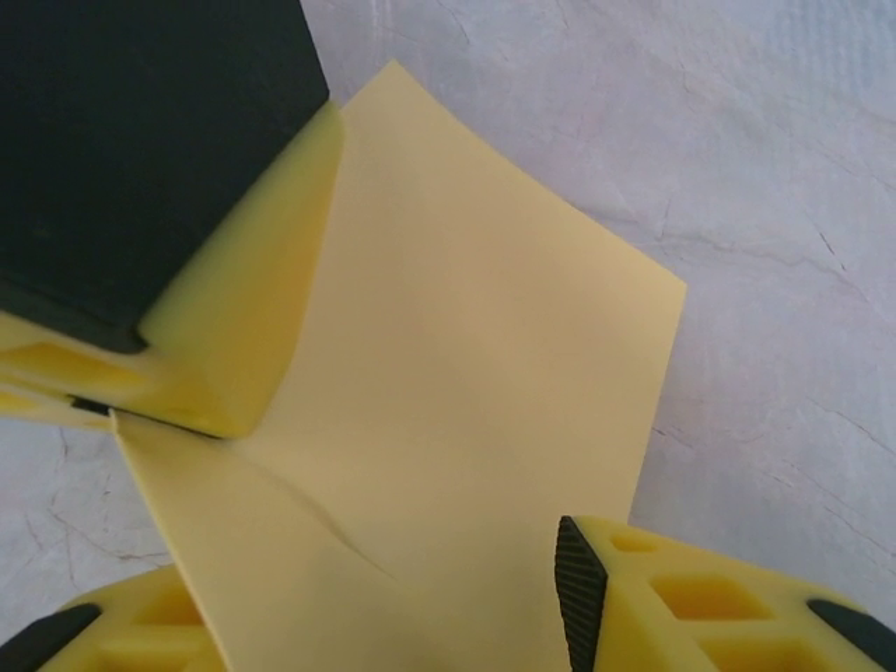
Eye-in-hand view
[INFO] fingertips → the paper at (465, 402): 4.9 centimeters
